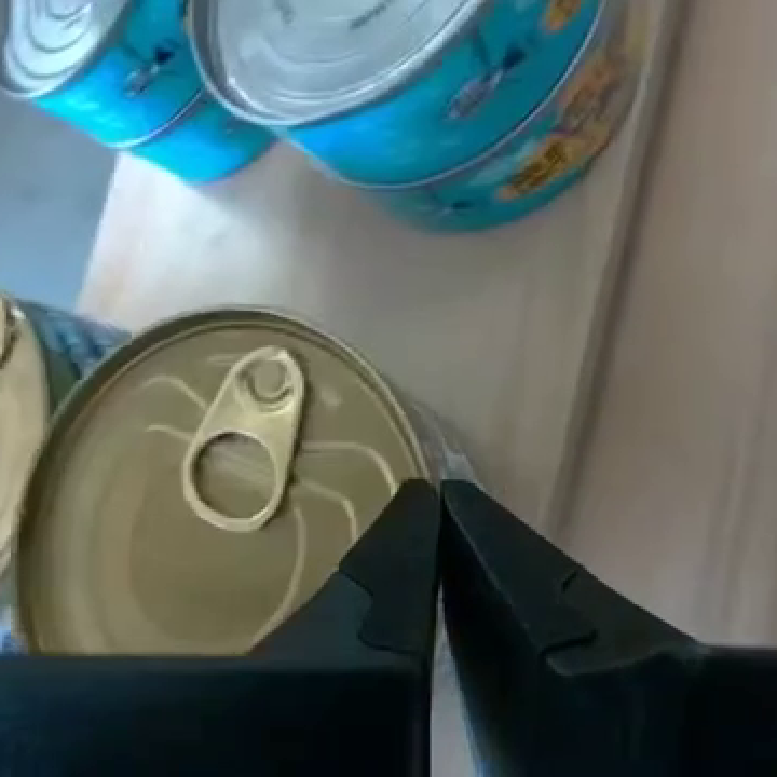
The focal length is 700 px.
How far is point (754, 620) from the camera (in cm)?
17.3
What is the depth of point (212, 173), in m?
0.232
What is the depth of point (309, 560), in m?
0.122
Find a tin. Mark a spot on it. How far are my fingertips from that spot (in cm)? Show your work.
Where the fingertips would meet: at (442, 517), depth ≈ 11.0 cm
Tin: at (396, 85), depth ≈ 12.3 cm
Forward = object depth - fingertip depth = 12.3 - 11.0 = 1.3 cm
Right of the fingertips ≈ -0.7 cm
Down from the fingertips ≈ -7.4 cm
Total distance = √(forward² + right² + down²) = √(1.3² + (-0.7)² + (-7.4)²) = 7.5 cm
